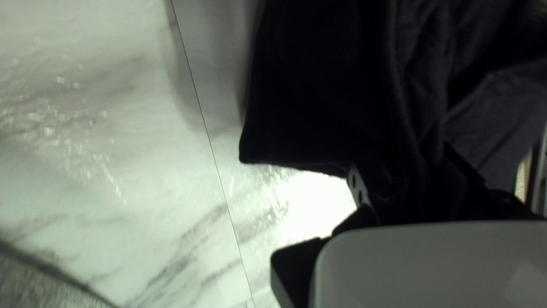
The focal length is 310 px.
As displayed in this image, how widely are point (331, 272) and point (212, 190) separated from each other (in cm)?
16.0

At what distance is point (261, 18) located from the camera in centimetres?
18.6

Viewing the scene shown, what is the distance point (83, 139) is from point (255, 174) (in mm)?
111

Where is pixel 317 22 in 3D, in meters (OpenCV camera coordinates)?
(0.021, -0.068, 0.151)

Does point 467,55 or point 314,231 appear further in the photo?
point 314,231

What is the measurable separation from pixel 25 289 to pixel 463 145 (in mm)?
258

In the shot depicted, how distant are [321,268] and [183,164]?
153 millimetres

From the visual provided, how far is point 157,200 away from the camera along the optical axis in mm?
205

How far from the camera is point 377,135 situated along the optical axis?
0.442 ft

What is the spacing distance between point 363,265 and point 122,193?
0.565 ft

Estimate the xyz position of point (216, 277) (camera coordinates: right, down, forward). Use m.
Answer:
(-0.045, 0.090, 0.240)

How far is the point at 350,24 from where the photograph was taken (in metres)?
0.142

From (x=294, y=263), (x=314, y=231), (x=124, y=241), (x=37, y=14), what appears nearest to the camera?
(x=294, y=263)

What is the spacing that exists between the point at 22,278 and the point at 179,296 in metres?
0.104

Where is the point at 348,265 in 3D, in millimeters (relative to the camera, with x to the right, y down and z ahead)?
(16, 23, 69)

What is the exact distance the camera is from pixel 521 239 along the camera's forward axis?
0.073m

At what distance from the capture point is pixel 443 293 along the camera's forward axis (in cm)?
6.1

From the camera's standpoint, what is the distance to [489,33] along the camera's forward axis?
0.604 feet

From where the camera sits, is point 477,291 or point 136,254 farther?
point 136,254

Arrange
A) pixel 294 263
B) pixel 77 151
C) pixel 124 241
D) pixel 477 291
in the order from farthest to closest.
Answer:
pixel 124 241 → pixel 77 151 → pixel 294 263 → pixel 477 291

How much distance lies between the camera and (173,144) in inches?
7.81

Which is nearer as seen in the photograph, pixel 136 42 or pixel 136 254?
pixel 136 42

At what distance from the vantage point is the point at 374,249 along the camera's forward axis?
2.81 inches
